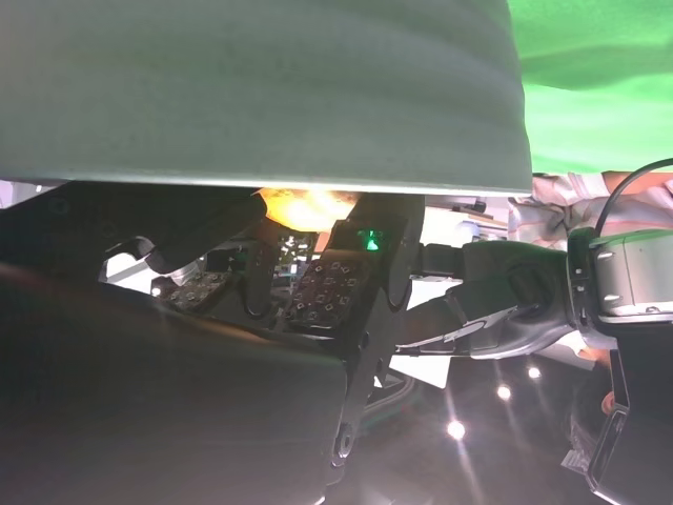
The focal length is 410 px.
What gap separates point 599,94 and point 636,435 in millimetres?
201

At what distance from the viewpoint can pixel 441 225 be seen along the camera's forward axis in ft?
6.615

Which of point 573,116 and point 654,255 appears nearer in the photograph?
point 654,255

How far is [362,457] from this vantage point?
3294 mm

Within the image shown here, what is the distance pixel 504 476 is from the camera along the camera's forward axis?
3.160 m

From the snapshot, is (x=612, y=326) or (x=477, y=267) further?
(x=477, y=267)

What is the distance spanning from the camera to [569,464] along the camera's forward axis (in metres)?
3.273

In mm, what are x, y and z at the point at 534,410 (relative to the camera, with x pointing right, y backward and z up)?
(1859, -3890, -1529)

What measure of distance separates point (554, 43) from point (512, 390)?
4.596 metres

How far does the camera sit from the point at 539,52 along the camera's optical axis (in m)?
0.216

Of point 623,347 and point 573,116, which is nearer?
point 623,347

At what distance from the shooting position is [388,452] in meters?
3.349

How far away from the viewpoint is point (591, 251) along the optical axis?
0.847 ft

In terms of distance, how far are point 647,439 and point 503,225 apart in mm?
1823

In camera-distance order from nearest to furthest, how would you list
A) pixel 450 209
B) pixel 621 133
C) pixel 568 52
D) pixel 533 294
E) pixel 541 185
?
1. pixel 568 52
2. pixel 533 294
3. pixel 621 133
4. pixel 541 185
5. pixel 450 209

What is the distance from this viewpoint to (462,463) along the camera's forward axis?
3268 mm

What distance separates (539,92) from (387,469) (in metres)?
3.433

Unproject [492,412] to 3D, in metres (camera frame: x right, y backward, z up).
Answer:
(1.450, -3.881, -1.542)

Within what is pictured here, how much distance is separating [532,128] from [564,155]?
0.339ft

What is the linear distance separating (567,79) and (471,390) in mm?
4410

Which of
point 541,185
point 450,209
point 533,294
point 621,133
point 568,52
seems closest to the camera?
point 568,52

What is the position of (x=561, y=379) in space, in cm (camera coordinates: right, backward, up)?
(214.2, -394.6, -124.5)

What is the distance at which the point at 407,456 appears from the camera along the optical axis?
10.942 feet
